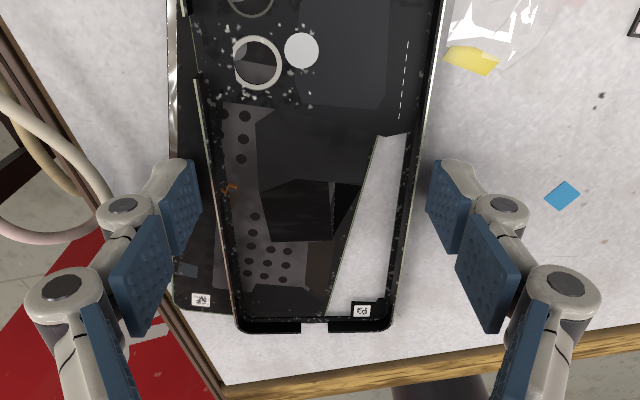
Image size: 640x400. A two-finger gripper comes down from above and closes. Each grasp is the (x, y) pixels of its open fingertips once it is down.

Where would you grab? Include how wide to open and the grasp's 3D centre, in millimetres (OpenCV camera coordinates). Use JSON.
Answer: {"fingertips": [[208, 279], [257, 273]], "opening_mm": 22, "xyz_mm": [-39, 34, 177]}

